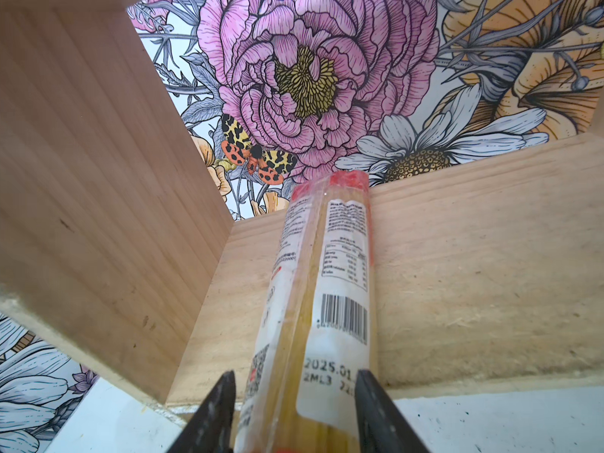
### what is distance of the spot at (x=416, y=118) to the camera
15.5 inches

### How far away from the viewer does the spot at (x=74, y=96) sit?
5.9 inches

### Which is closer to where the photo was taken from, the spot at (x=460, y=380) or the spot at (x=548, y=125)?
The spot at (x=460, y=380)

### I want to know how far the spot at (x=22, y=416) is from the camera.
16.4 inches

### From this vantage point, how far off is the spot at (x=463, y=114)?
14.8 inches

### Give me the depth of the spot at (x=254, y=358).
5.6 inches

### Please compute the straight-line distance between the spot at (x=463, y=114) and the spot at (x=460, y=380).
14.4 inches

